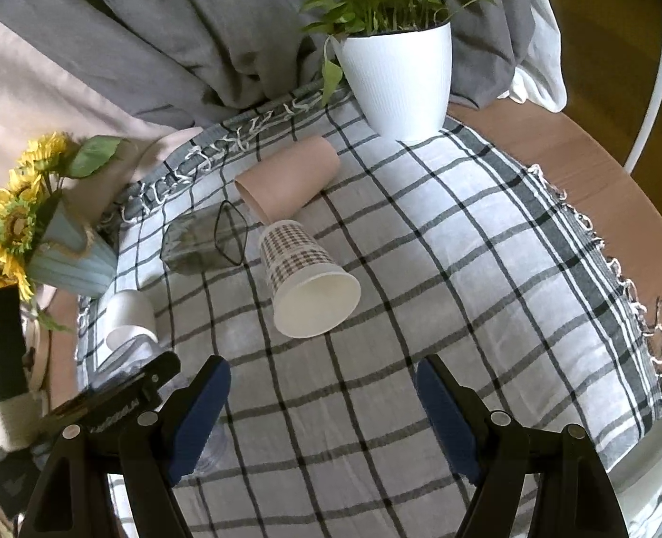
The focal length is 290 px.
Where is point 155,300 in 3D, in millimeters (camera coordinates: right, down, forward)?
(-233, 40, 337)

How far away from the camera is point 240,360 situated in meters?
0.264

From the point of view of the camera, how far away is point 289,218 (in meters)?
0.310

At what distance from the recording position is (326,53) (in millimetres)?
257

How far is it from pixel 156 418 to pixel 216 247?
238 millimetres

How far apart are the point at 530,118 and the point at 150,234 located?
62.1 centimetres

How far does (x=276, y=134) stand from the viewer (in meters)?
0.424

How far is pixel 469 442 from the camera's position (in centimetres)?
6.1

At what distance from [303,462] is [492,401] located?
0.161 metres

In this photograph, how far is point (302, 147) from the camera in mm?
296

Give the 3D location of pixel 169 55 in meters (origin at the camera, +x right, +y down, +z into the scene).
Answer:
(-0.224, -0.305, 0.285)

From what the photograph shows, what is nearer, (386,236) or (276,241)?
(276,241)

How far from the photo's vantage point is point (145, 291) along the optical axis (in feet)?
1.152

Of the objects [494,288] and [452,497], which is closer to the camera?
[452,497]

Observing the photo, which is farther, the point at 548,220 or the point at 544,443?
the point at 548,220

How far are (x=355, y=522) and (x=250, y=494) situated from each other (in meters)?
0.097

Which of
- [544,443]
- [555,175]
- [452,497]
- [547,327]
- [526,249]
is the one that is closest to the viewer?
[544,443]

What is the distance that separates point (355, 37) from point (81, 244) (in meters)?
0.450

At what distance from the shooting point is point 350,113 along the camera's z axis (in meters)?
0.398

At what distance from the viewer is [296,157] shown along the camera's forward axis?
29.1 centimetres

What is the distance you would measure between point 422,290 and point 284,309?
4.74 inches

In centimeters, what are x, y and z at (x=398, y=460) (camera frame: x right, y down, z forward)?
(5.3, 14.7, 18.7)

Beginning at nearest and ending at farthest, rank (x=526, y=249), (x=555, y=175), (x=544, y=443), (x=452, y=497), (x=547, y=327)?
1. (x=544, y=443)
2. (x=452, y=497)
3. (x=547, y=327)
4. (x=526, y=249)
5. (x=555, y=175)
